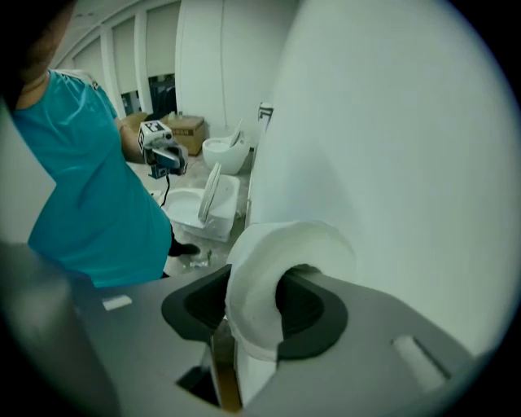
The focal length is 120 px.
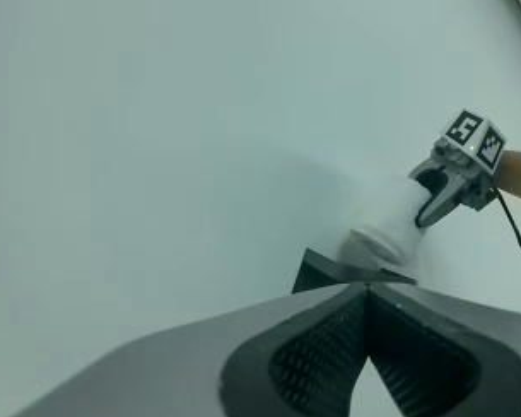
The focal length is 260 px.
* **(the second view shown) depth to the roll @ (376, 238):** 339 mm
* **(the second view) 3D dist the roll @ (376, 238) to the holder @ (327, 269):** 82 mm
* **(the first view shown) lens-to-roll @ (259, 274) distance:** 82 mm
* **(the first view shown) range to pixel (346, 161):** 131 mm
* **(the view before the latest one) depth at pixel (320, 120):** 195 mm
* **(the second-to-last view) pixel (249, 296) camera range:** 80 mm
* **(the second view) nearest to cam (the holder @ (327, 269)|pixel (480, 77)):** the holder @ (327, 269)
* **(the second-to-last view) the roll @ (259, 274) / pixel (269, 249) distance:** 20 mm
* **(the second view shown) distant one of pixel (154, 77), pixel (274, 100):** pixel (274, 100)
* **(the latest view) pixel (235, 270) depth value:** 369 mm
